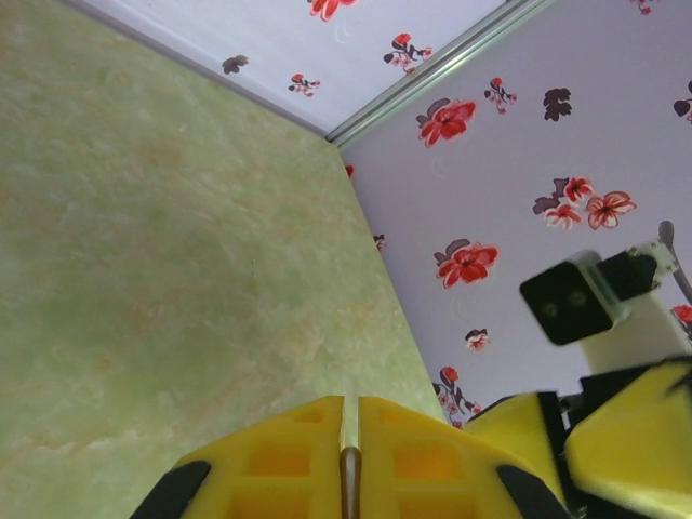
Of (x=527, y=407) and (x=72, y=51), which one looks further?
(x=72, y=51)

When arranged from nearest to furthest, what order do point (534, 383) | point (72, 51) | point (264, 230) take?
point (72, 51) → point (264, 230) → point (534, 383)

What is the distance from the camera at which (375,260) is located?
31.50 inches

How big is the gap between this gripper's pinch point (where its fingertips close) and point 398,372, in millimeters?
606

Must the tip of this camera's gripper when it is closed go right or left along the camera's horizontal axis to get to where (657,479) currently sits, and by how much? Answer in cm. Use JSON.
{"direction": "right", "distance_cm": 9.3}

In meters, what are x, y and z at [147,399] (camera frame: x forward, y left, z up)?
(0.332, 0.156, -0.110)

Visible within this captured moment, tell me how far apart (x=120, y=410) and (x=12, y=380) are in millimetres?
72

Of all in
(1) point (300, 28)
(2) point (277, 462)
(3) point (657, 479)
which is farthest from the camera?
(1) point (300, 28)

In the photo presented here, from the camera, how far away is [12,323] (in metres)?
0.28

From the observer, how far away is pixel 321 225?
27.14 inches

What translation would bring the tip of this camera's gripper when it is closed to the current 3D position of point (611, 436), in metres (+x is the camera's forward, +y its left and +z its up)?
(0.040, -0.084, -0.027)

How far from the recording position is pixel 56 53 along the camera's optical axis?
0.41m

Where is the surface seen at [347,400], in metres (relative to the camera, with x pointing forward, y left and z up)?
(0.538, -0.002, -0.179)

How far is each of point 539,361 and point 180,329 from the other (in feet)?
1.94

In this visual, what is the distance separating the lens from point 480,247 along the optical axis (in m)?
0.78

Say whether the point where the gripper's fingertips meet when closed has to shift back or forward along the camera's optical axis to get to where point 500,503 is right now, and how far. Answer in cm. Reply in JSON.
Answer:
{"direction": "back", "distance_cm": 4.0}

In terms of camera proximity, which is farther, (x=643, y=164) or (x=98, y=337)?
(x=643, y=164)

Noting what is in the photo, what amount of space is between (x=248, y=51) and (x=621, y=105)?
592mm

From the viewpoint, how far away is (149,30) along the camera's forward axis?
543 millimetres

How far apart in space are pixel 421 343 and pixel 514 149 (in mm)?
394

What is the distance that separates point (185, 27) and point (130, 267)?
370mm

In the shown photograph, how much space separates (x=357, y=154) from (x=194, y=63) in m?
0.40

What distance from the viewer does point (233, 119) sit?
0.62 meters

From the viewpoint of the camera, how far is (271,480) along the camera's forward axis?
0.06 meters

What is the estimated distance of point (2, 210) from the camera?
1.010 feet

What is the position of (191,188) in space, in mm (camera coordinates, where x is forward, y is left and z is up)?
(482, 175, 80)

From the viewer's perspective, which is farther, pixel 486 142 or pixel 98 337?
pixel 486 142
